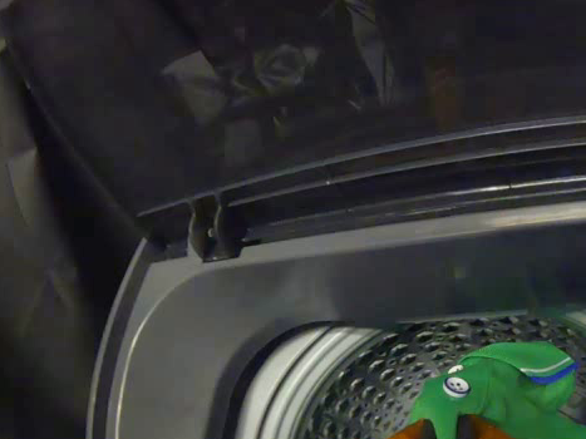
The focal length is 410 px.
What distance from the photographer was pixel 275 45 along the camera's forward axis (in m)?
0.174

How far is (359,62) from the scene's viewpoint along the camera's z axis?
0.167 meters

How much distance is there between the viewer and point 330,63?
6.77 inches

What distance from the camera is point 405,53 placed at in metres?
0.156

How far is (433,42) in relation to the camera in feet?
0.487

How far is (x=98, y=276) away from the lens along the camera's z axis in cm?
61.7

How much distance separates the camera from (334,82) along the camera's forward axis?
179 millimetres
